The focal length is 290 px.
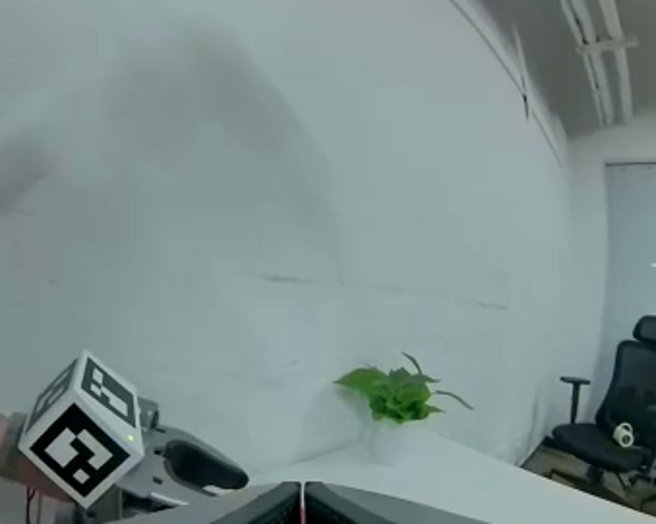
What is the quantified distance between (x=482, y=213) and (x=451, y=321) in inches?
14.88

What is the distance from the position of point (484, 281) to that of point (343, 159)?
25.01 inches

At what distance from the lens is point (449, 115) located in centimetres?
79.2

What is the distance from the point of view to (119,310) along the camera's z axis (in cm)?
30.4

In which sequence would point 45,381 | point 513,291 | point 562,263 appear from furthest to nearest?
1. point 562,263
2. point 513,291
3. point 45,381

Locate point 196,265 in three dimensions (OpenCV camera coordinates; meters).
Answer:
(-0.172, 0.000, 0.368)

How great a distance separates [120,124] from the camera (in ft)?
1.054

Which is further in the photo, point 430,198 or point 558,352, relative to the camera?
point 558,352

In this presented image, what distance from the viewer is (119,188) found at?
1.041ft

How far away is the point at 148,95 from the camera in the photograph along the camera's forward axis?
34.2 cm

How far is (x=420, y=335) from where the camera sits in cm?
65.9

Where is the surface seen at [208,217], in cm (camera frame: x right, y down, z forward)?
(-15.9, -6.4, 38.3)

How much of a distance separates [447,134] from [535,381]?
4.875ft

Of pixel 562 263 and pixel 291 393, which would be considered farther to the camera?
pixel 562 263

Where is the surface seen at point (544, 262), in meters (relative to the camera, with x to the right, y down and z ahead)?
(1.152, -0.052, 1.393)

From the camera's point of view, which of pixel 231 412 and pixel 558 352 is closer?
pixel 231 412

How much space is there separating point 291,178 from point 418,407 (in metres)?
0.420

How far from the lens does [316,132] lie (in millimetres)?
503

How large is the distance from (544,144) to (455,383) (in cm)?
156.4

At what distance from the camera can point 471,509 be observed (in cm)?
31.2

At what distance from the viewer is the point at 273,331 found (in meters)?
0.429

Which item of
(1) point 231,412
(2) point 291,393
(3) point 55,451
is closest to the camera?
(3) point 55,451

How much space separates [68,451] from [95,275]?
0.734ft
